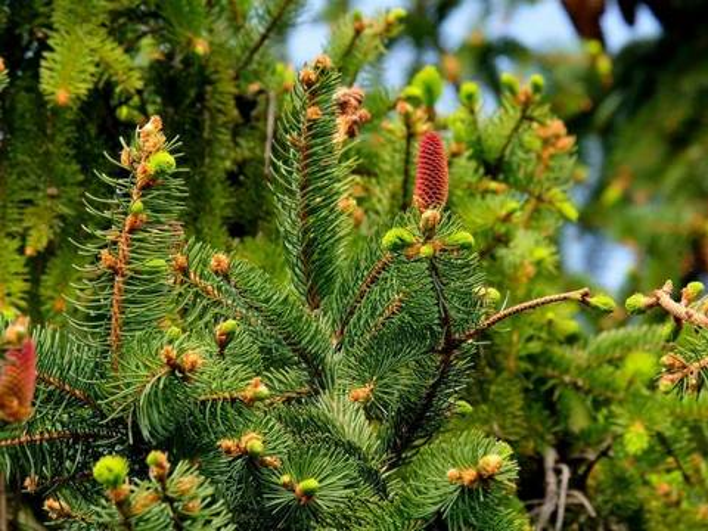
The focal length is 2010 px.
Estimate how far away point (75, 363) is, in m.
1.060
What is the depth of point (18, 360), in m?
0.977
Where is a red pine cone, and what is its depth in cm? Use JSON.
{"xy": [431, 174], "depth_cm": 111.8}
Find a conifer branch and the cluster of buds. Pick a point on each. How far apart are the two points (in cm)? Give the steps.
Conifer branch: pixel (121, 276), depth ≈ 106.5 cm
Cluster of buds: pixel (149, 155), depth ≈ 107.5 cm
Offset in the image plane ≈ 6.6 cm
Depth offset = 107.5 − 106.5 = 1.0 cm
Straight-line distance = √(offset in the image plane² + depth offset²) = √(6.6² + 1.0²) = 6.7 cm
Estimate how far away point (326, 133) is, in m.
1.159
